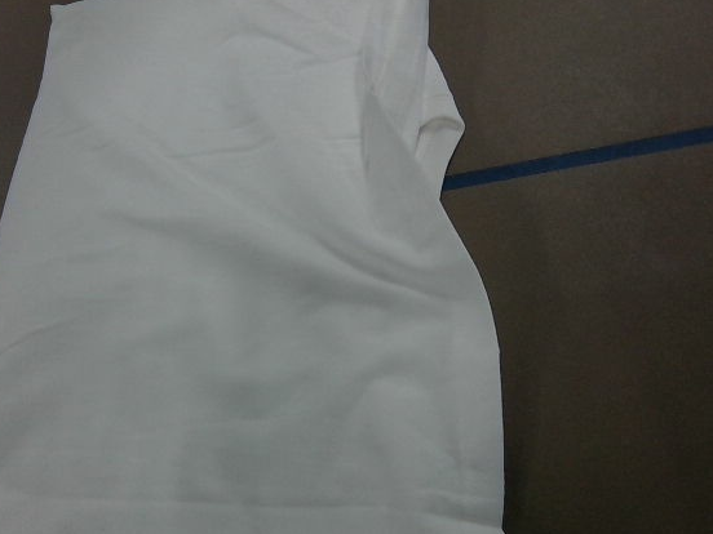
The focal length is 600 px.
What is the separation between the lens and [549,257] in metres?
0.32

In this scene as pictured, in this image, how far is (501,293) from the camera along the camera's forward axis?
1.048 ft

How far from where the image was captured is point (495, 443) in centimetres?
28.8

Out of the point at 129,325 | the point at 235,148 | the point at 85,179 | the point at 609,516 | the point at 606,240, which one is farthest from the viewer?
the point at 85,179

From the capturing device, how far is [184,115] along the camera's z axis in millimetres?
437

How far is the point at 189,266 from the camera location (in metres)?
0.38

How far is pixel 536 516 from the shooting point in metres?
0.27

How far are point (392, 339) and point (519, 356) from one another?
66 mm

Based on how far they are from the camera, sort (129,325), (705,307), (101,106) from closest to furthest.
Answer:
(705,307) < (129,325) < (101,106)

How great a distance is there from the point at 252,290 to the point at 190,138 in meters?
0.14

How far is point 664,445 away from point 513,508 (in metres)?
0.07

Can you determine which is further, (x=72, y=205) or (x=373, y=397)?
(x=72, y=205)

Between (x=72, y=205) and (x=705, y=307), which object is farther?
(x=72, y=205)

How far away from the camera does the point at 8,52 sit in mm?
537

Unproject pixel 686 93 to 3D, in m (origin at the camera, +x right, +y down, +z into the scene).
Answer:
(0.188, -0.099, 0.339)

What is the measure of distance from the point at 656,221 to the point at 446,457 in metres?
0.17

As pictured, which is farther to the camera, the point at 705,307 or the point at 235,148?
the point at 235,148

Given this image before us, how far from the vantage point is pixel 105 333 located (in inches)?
14.71

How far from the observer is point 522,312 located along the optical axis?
0.31 meters

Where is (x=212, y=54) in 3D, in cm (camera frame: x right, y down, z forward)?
(-11.1, -16.4, 45.8)

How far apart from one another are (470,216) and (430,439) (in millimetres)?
127

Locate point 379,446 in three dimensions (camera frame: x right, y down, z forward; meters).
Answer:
(0.011, 0.090, 0.301)

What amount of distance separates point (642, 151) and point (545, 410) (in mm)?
156
